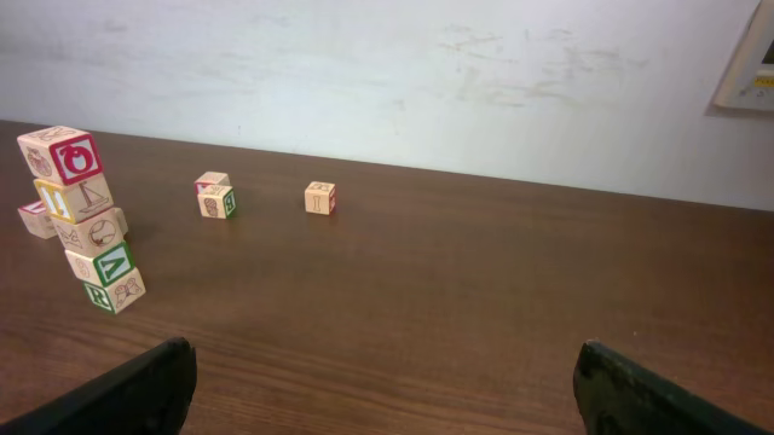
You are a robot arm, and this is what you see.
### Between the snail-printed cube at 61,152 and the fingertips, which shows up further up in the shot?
The snail-printed cube at 61,152 is further up in the shot.

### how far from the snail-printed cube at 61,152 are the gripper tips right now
That's about 282mm.

